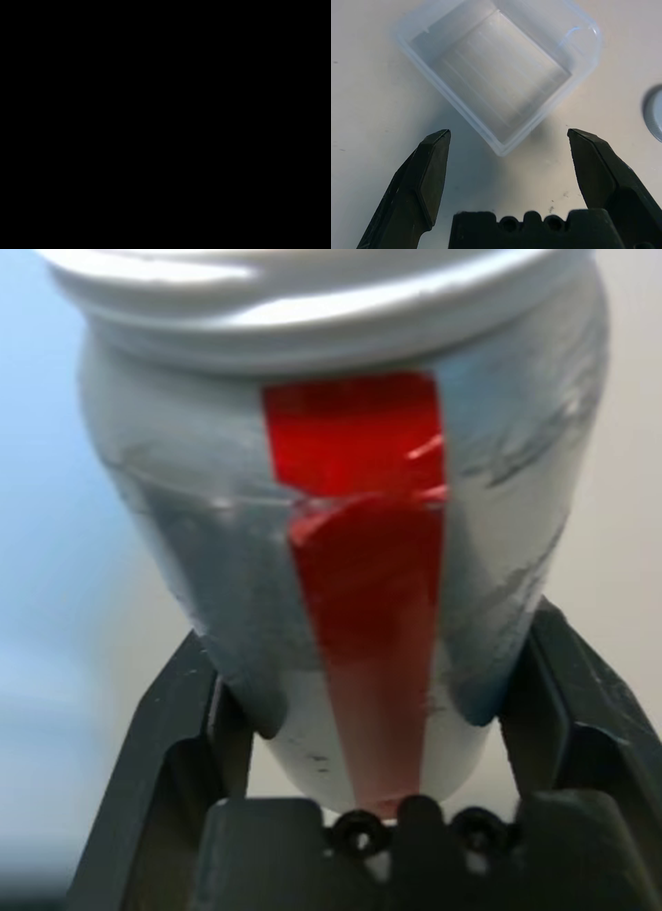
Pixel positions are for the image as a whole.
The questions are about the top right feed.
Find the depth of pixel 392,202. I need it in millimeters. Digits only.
71
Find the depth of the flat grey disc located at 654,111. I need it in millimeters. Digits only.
154
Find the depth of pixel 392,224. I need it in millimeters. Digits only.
65
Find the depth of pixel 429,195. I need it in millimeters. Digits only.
85
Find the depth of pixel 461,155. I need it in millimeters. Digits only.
155
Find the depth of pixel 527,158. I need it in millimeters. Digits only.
153
